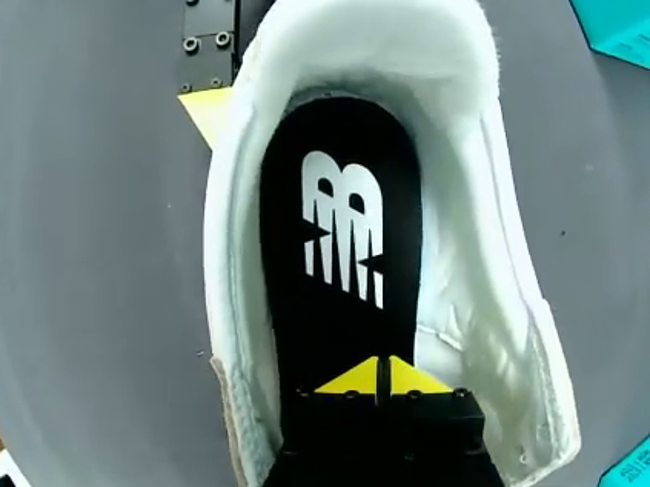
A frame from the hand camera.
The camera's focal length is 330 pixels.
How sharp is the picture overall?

It is somewhat soft and low in resolution, though the main shapes are clear.

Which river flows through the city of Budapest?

The Danube

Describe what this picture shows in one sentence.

A white shoe with a black New Balance insole is seen from above on a grey surface, with black and yellow gripper parts around it and teal objects at the right edge.

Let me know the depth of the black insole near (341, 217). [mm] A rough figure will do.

116

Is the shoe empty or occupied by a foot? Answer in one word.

Empty

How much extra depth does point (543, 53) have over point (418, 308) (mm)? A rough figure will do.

33

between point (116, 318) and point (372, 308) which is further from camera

point (116, 318)

